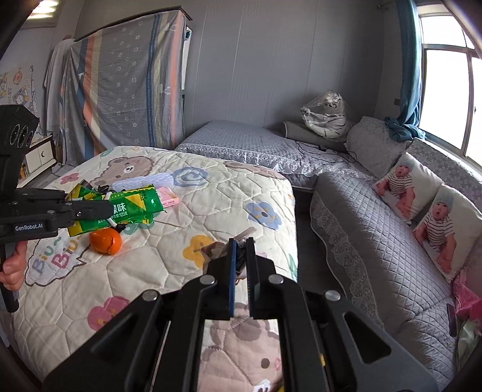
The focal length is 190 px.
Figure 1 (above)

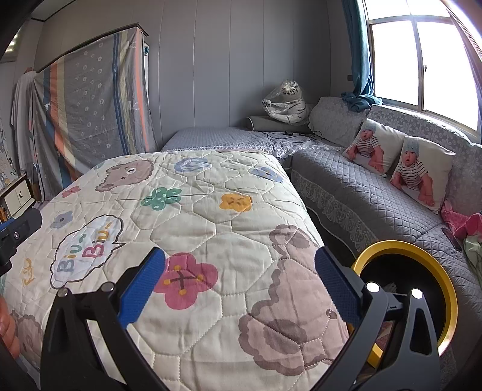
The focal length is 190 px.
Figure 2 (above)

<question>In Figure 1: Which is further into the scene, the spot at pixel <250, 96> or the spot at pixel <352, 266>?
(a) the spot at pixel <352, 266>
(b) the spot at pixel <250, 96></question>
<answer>(b)</answer>
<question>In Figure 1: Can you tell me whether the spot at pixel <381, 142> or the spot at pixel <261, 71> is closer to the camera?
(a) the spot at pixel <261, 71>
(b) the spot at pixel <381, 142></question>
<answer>(b)</answer>
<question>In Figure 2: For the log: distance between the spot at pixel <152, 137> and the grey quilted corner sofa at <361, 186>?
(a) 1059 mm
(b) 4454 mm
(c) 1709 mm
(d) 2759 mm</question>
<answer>(c)</answer>
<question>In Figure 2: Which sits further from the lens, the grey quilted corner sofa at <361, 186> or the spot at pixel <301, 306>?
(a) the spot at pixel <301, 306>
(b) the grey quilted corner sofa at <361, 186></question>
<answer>(b)</answer>
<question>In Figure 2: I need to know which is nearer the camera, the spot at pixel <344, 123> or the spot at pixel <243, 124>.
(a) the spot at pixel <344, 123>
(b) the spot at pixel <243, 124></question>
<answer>(a)</answer>
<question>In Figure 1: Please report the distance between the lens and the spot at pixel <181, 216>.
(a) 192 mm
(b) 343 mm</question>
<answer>(b)</answer>
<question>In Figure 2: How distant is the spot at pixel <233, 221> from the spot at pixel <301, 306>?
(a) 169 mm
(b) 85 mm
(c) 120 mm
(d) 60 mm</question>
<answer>(a)</answer>
